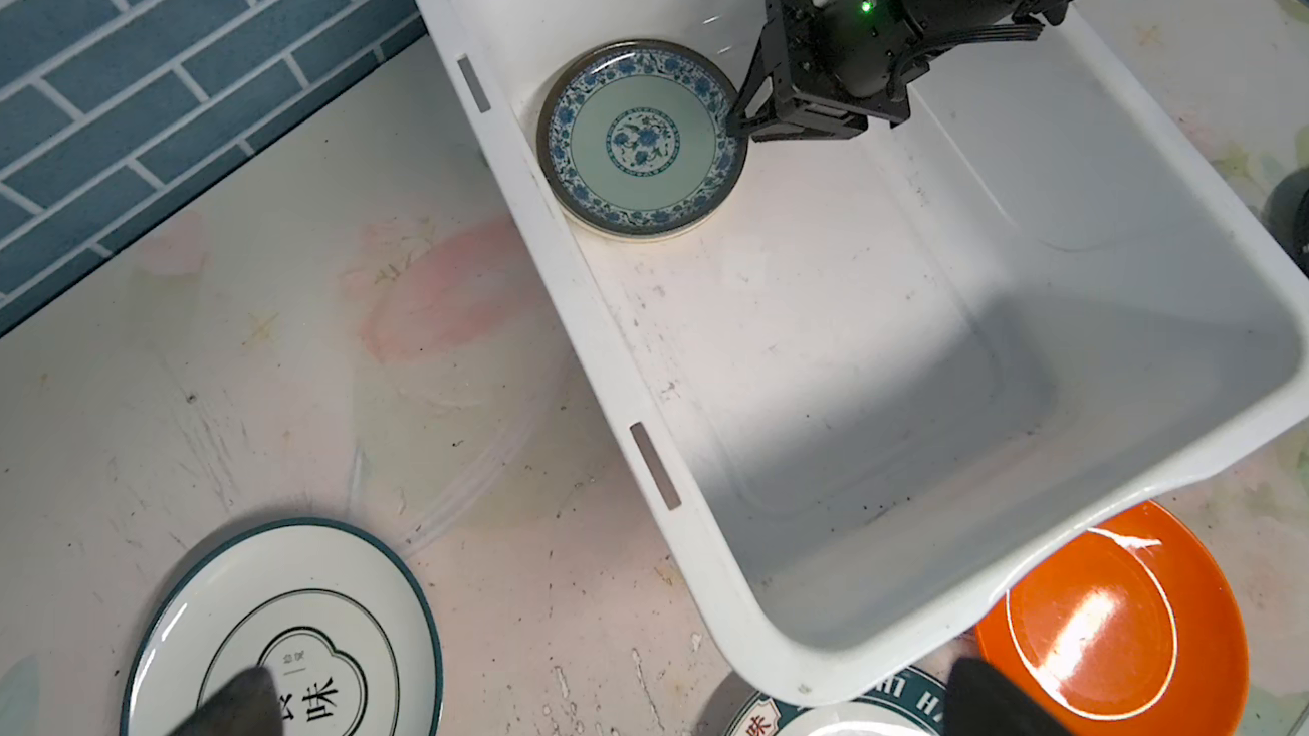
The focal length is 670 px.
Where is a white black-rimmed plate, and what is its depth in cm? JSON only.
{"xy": [302, 599], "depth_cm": 40.9}
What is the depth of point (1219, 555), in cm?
41.6
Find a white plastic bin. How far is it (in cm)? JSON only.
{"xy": [978, 323], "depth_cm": 45.7}
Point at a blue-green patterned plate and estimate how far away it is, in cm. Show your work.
Position in the image: (644, 156)
Endpoints: (619, 42), (659, 234)
Size in the image = sqrt((659 - 619)**2 + (234 - 42)**2) = 196 px
Actual size ~ 14.0 cm
Depth = focal length * actual size / size in the image = 670 * 14.0 / 196 = 47.9 cm
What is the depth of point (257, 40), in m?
0.465
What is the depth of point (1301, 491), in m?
0.428
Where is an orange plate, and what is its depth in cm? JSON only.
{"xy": [1112, 633], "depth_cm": 39.9}
